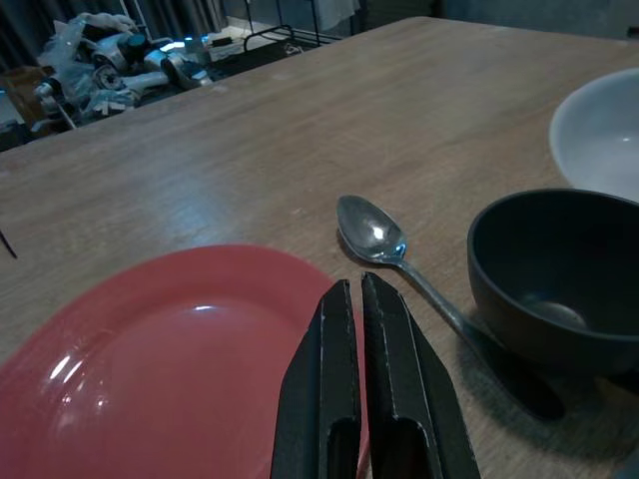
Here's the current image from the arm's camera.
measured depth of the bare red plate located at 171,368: 22 cm.
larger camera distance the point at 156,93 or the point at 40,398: The point at 156,93.
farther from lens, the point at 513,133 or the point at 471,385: The point at 513,133.
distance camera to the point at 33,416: 20 cm.
